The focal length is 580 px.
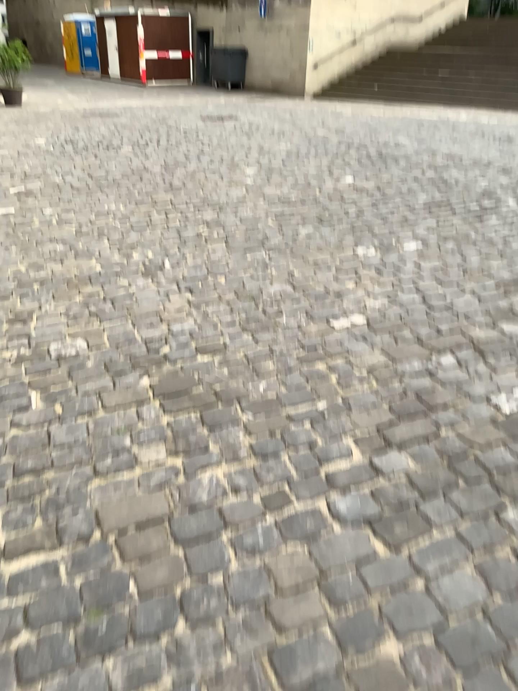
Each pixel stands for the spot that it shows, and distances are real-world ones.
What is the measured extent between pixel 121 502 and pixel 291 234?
9.61 ft

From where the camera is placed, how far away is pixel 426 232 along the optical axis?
443 centimetres

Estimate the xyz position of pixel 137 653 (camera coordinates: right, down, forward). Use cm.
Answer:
(-30, 76, 142)

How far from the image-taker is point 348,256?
3953 millimetres

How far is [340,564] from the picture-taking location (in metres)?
1.65

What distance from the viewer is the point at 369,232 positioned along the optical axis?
4.45 metres

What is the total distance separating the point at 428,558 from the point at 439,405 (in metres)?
0.81

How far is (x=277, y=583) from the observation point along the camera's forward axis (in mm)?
1597

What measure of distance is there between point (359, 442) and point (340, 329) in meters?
0.94

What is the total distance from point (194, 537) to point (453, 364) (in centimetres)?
149

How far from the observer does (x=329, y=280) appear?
3.56 m

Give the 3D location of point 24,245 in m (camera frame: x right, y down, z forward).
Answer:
(-1.66, -0.69, 4.05)

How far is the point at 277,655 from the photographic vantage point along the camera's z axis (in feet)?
4.65

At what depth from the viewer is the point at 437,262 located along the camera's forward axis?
3.83m

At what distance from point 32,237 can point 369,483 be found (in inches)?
130

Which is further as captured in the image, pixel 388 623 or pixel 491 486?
pixel 491 486

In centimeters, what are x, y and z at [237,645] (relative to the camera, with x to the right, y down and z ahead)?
(-6, 75, 144)

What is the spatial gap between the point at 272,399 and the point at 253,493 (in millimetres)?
558

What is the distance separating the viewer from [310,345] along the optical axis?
9.27 feet
